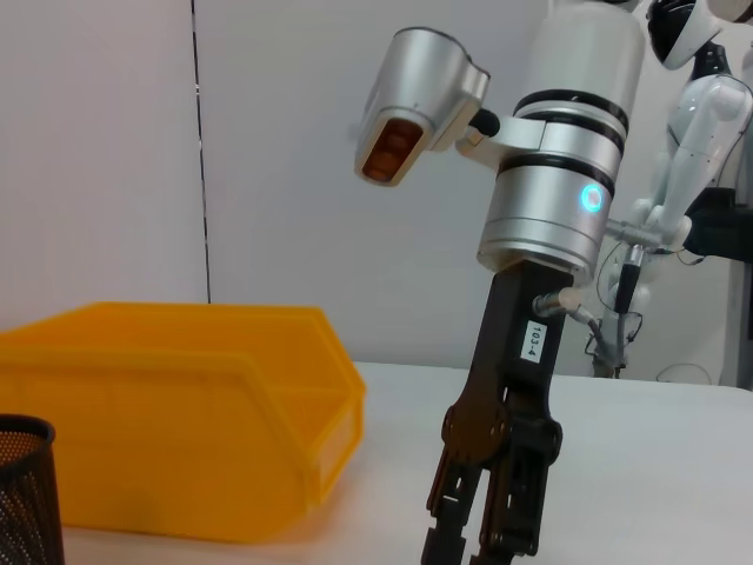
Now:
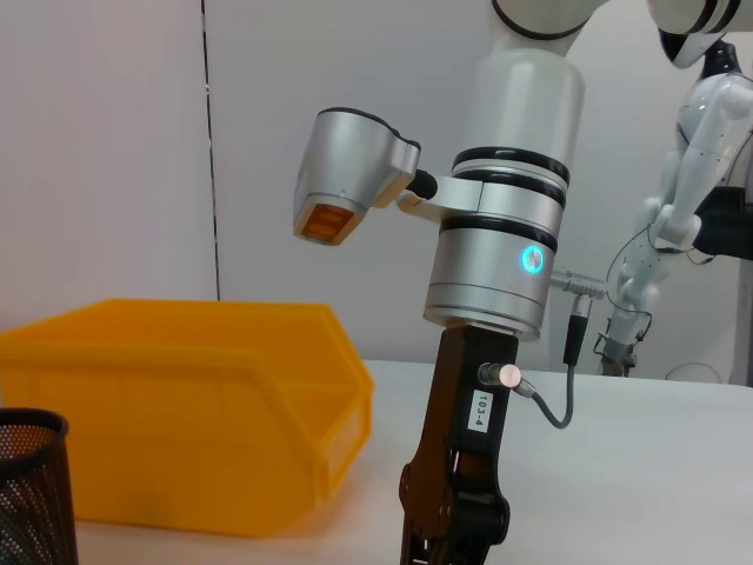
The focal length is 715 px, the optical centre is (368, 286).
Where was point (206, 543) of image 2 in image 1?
[196, 549]
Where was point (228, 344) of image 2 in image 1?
[218, 347]
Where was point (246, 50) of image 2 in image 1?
[236, 50]
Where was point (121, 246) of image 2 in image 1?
[110, 248]
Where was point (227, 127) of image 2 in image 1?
[217, 128]
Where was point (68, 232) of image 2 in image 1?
[56, 234]
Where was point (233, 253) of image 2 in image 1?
[223, 255]
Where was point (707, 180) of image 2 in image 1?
[698, 181]
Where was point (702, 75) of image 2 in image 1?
[692, 77]
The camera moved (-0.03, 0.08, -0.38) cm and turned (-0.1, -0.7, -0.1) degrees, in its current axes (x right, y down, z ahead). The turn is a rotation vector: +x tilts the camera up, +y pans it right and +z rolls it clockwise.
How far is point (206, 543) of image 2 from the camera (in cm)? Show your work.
Match in image 1: (196, 549)
Lens distortion: small
Corrected for the turn = (196, 549) rotated by (0.1, 0.7, 0.1) degrees = (205, 547)
Parallax in y = 547 - 543 = 4 px, too small to triangulate
Depth: about 42.8 cm
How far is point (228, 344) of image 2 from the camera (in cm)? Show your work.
Match in image 1: (218, 347)
Lens distortion: small
Corrected for the turn = (218, 347) rotated by (0.1, 0.7, 0.1) degrees = (227, 345)
Parallax in x = 227 - 228 = -1 px, too small to triangulate
Depth: about 53.8 cm
